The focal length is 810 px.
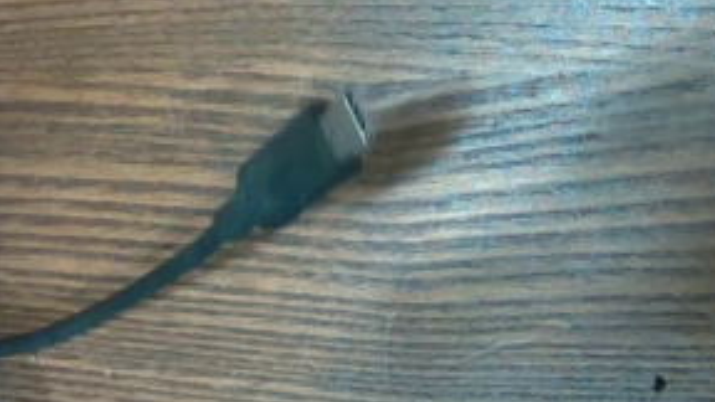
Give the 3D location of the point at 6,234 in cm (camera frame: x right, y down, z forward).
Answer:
(-7.9, 0.7, 18.8)

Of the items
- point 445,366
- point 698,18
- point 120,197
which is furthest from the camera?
point 120,197

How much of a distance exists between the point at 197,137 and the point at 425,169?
4.9 cm

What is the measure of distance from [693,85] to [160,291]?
115 millimetres

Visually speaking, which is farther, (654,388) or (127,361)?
(127,361)

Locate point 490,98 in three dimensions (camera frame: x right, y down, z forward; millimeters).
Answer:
(24, -19, 145)

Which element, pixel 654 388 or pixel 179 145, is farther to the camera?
pixel 179 145

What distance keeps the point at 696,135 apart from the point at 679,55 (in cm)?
1.4

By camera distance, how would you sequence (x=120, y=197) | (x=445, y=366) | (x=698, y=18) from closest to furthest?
(x=698, y=18) → (x=445, y=366) → (x=120, y=197)

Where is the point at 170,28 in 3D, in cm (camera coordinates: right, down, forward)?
(-3.8, -3.5, 16.7)

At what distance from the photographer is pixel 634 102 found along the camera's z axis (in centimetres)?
13.6

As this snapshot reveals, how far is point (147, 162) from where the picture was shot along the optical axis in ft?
0.567

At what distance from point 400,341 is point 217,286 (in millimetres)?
41

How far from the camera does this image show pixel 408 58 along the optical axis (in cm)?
15.0

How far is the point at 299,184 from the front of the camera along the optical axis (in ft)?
0.517

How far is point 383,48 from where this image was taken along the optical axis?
0.496ft

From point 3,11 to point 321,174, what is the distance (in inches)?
3.27

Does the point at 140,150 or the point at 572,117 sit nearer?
the point at 572,117

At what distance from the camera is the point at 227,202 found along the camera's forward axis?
0.167 m

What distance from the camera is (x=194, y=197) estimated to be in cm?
17.0

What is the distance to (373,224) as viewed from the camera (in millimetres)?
156

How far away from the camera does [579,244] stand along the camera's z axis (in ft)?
0.468
